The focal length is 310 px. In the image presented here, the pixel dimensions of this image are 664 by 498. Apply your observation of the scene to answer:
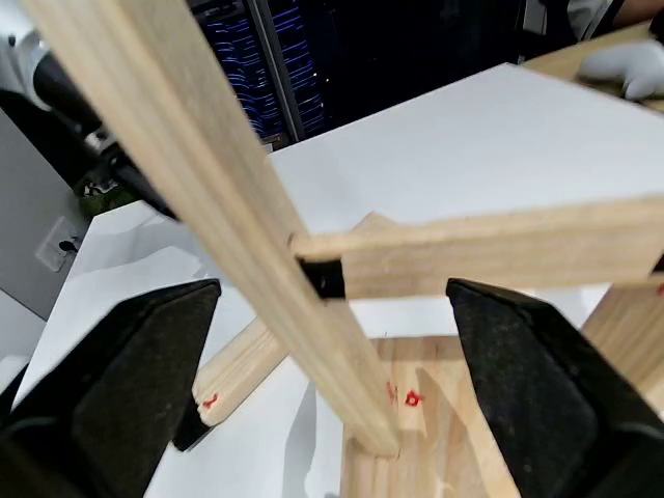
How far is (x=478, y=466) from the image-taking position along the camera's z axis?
0.497 ft

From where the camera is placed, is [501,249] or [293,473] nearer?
[501,249]

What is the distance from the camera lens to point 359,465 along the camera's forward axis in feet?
0.53

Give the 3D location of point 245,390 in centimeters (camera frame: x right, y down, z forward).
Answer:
(-5.9, 8.4, 21.6)

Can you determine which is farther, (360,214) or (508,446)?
(360,214)

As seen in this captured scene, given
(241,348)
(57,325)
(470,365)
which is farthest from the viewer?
(57,325)

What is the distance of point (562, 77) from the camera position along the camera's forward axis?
0.46 m

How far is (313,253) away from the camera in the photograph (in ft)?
0.35

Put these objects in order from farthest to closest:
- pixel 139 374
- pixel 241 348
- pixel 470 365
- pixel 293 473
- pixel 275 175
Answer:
pixel 241 348
pixel 293 473
pixel 275 175
pixel 470 365
pixel 139 374

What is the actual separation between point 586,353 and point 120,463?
0.287 feet

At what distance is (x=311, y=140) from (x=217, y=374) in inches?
15.86

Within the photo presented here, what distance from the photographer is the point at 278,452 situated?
0.20 metres

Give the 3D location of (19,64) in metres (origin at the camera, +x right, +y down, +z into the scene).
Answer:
(-0.188, -0.123, 0.184)

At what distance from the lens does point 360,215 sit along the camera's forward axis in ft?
1.12

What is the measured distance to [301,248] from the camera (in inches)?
4.22

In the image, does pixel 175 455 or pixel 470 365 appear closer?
pixel 470 365

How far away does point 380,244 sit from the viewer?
101 millimetres

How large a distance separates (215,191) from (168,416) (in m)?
0.05

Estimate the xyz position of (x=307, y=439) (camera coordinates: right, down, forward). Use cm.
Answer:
(-1.5, 10.7, 19.7)

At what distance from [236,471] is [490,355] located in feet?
0.60

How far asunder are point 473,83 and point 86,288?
2.027 ft

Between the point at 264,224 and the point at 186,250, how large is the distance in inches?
12.65

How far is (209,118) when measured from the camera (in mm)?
82
